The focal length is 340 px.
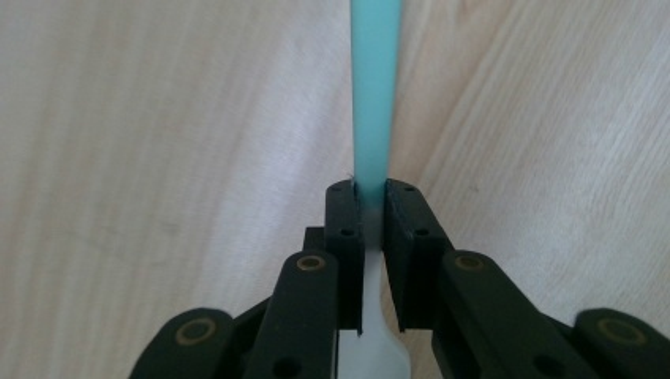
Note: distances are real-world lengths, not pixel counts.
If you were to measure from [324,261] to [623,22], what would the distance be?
4.88 inches

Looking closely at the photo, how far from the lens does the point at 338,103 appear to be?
0.12 meters

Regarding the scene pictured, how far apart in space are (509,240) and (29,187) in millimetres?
188

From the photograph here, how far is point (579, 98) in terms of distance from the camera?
11.5 centimetres

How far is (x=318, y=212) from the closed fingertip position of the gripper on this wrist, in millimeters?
22

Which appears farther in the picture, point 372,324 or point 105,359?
point 105,359

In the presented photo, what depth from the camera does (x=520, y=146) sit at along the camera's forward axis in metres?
0.12

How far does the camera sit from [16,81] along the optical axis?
13.1 cm

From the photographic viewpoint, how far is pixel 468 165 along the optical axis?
12.1cm

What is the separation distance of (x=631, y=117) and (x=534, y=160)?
0.109 ft

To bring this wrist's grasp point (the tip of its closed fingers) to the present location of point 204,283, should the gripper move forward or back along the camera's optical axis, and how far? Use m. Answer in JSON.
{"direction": "forward", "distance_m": 0.023}

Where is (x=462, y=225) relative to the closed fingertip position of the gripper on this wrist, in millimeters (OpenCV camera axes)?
(37, 5, 11)

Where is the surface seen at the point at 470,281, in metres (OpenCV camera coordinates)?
(0.026, 0.018, 0.065)

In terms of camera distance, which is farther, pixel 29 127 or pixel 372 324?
pixel 29 127

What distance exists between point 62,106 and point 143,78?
0.116ft

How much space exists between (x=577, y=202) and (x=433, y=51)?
2.89 inches

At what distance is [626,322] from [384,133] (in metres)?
0.06

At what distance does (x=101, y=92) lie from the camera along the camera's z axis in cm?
12.9

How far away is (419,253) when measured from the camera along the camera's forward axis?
76 millimetres

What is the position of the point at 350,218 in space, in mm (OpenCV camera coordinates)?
(4, 7, 83)

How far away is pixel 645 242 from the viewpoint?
0.12 metres

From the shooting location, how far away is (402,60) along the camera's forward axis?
118 mm

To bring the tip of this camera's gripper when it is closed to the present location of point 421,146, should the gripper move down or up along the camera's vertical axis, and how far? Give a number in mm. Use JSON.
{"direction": "up", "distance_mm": 23}

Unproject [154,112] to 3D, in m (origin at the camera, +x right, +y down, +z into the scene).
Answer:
(-0.068, -0.029, 0.128)
